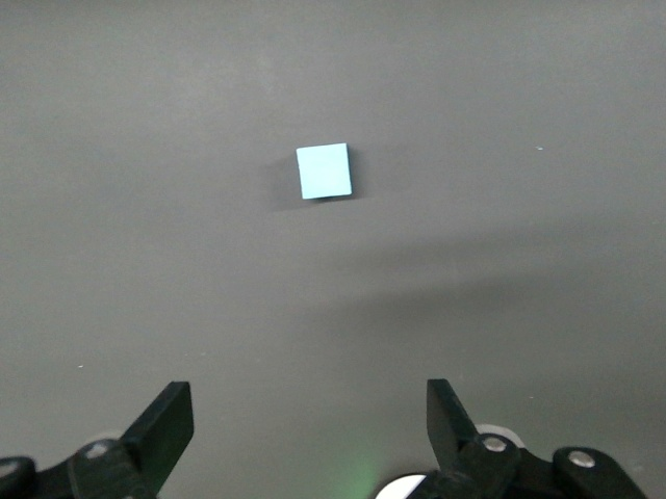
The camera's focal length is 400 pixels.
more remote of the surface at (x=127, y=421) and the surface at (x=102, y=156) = the surface at (x=127, y=421)
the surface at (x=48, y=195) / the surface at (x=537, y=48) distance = 26.2 inches
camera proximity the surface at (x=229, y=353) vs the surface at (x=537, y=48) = the surface at (x=537, y=48)
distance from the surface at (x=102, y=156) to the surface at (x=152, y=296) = 7.9 inches
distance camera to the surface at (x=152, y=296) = 22.5 inches
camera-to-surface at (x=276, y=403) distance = 24.2 inches
